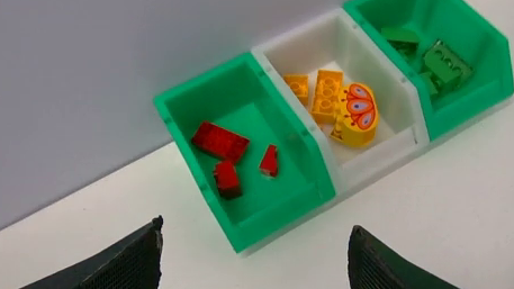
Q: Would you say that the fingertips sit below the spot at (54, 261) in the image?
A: no
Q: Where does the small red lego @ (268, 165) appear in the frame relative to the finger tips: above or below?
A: above
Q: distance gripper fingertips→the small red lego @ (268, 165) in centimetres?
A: 34.9
